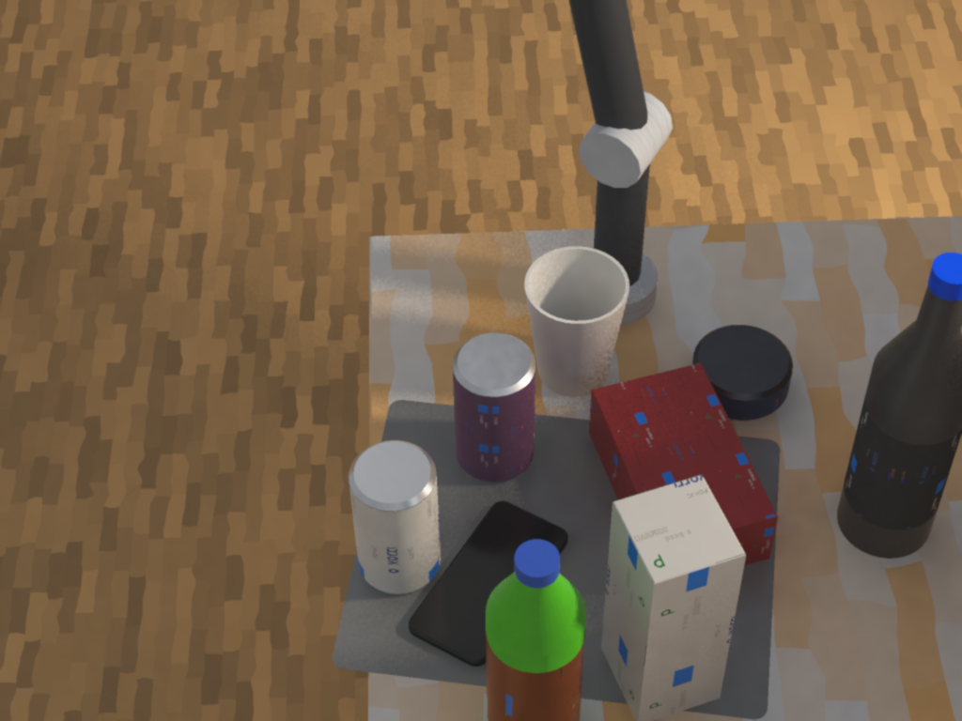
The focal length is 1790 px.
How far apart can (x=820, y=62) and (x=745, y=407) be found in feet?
4.912

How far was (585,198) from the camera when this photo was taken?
2688 mm

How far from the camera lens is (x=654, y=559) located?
120.8 cm

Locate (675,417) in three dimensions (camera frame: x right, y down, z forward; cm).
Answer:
(15.8, 4.6, 145.8)

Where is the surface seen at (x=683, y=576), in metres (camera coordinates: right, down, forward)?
(0.136, 0.145, 1.203)

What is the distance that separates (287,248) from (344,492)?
0.453 m

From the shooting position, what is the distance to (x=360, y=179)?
107.04 inches

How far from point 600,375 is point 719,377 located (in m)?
0.101

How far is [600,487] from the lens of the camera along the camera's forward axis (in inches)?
58.56

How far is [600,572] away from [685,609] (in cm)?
20.2

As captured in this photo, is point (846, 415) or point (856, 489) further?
point (846, 415)

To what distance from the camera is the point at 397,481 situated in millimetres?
1343

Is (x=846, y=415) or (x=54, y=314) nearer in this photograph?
(x=846, y=415)

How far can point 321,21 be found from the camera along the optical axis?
2.960 metres

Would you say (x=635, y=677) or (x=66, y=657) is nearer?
(x=635, y=677)

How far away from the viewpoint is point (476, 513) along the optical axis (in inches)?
57.94

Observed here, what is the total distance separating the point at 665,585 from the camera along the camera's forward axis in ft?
3.946
